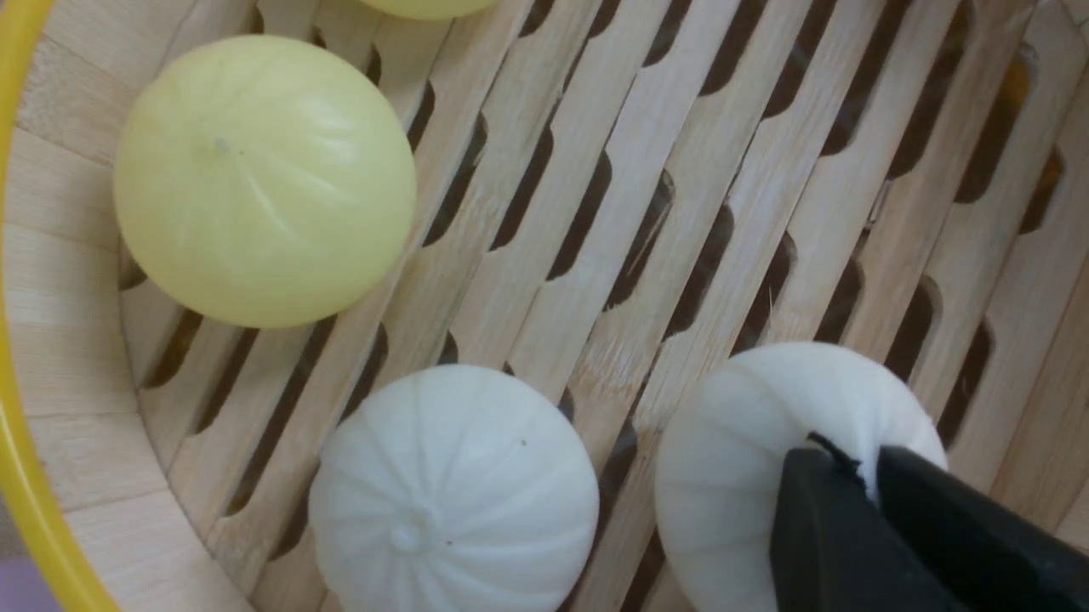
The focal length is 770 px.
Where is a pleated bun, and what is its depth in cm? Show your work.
Position in the image: (732, 476)
Opposite edges: (666, 556), (888, 370)
Span in pixels = sqrt((888 - 666)**2 + (556 - 370)**2) = 290 px
True span ~ 5.0 cm
Distance from the camera = focal length * true span / span in pixels = 770 * 5.0 / 290 = 13.3 cm
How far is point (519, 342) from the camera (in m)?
0.166
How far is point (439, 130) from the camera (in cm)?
17.1
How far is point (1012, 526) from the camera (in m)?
0.093
